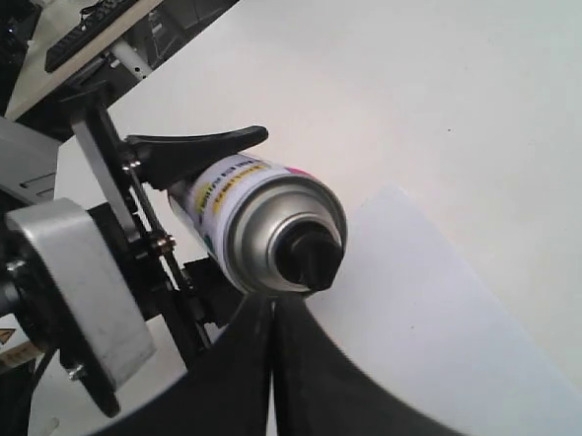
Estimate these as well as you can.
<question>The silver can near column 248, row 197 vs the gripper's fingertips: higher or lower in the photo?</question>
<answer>higher</answer>
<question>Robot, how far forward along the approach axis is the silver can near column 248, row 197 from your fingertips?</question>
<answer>~3.7 in</answer>
